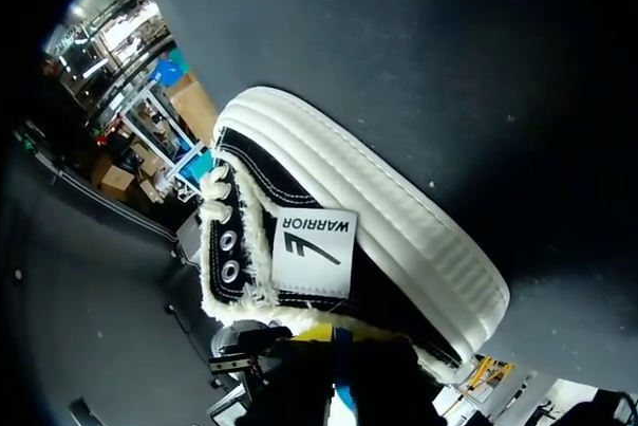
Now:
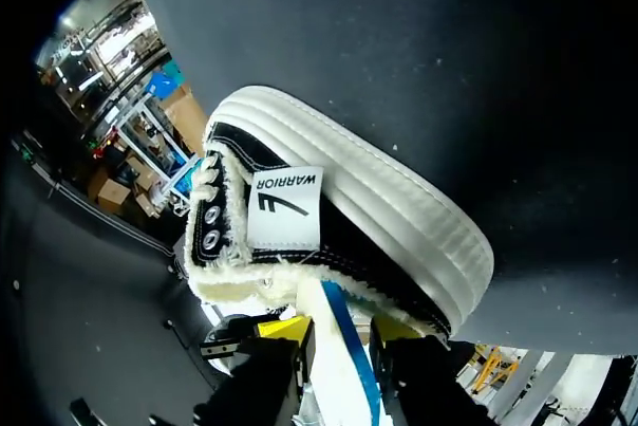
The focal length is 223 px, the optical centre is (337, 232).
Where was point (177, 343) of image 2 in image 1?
[179, 328]
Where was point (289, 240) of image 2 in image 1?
[318, 286]
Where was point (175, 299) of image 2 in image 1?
[177, 284]
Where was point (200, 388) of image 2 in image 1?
[200, 374]
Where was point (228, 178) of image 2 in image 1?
[244, 201]
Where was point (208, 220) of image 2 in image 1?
[224, 246]
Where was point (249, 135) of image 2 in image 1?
[265, 152]
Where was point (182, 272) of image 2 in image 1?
[185, 257]
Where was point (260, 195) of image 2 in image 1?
[286, 234]
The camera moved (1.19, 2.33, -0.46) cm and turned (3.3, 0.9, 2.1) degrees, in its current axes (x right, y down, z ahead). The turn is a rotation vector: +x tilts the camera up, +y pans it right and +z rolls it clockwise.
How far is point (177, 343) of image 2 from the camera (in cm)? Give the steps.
In image 1: (179, 328)
Lens distortion: too large to triangulate
Estimated depth ≈ 203.6 cm
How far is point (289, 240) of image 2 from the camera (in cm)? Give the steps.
In image 1: (318, 286)
Lens distortion: small
Without the rotation = (318, 286) rotated by (-3.3, -0.9, -2.1) degrees = (316, 301)
Disparity in y = 301 - 240 = 61 px
Pixels from centre = 301 - 232 = 69 px
Depth = (focal length × move down - pixels from centre × move ahead) / disparity = (223 × 2.33 - 69 × (-0.46)) / 61 = (519.59 - (-31.74)) / 61 = 551.33 / 61 = 9.0 cm
